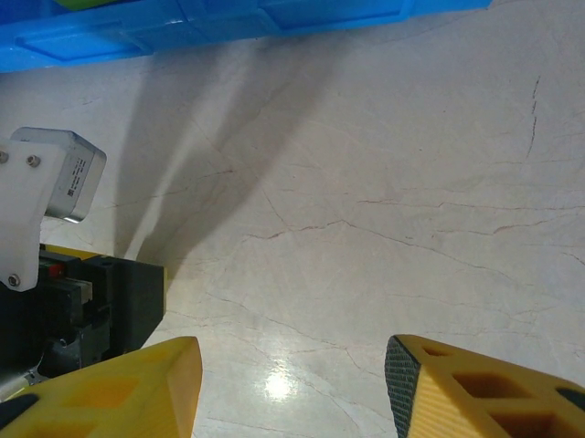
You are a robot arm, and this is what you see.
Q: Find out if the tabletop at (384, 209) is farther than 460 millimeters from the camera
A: No.
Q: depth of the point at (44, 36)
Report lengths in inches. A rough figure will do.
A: 8 inches or so.
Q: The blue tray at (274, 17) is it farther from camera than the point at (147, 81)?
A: No.
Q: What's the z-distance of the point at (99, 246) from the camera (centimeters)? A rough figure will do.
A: 28 centimeters or so.
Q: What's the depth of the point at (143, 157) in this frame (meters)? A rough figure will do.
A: Approximately 0.26 meters.
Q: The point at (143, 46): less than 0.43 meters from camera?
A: Yes.
